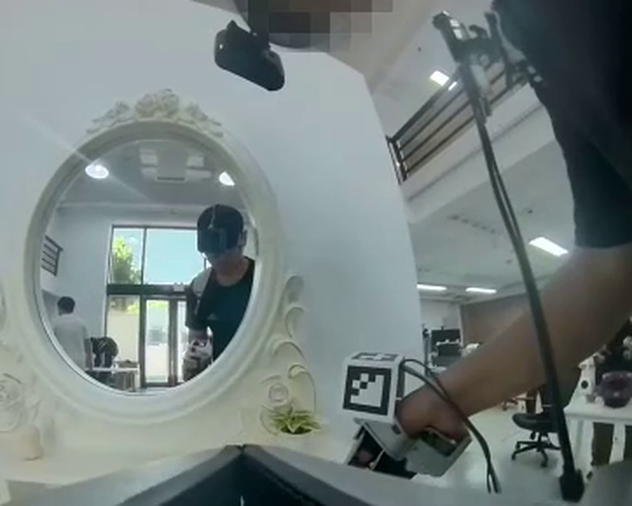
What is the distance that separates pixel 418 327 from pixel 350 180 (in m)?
0.432

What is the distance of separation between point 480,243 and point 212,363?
4777mm

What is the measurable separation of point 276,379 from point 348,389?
0.687 ft

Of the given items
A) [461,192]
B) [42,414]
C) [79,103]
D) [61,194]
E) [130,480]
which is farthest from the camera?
[461,192]

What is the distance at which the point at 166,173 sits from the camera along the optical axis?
0.539m

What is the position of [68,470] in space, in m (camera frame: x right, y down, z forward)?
(-0.330, 0.290, 0.174)

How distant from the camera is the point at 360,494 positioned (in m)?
0.056

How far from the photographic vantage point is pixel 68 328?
0.338 metres

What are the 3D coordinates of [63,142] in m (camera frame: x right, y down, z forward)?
(-0.520, -0.286, 0.411)

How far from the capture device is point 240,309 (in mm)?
481

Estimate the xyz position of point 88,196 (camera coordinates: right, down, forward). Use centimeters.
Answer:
(-47.5, -15.3, 44.4)

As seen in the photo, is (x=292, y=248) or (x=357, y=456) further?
(x=292, y=248)

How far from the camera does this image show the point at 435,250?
429.2 cm

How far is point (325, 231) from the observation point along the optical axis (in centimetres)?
65.2

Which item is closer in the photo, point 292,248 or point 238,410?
point 238,410

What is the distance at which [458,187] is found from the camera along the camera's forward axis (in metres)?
3.079

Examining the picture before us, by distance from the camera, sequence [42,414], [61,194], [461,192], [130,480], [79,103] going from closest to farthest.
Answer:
1. [130,480]
2. [42,414]
3. [61,194]
4. [79,103]
5. [461,192]

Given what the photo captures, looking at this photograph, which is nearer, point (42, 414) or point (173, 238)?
point (42, 414)

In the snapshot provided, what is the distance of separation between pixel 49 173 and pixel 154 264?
1.004 ft

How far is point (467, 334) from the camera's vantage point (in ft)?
16.868

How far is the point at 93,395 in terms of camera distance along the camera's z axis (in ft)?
0.955

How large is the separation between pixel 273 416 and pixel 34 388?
0.438m

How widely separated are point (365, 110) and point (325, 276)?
0.659 meters
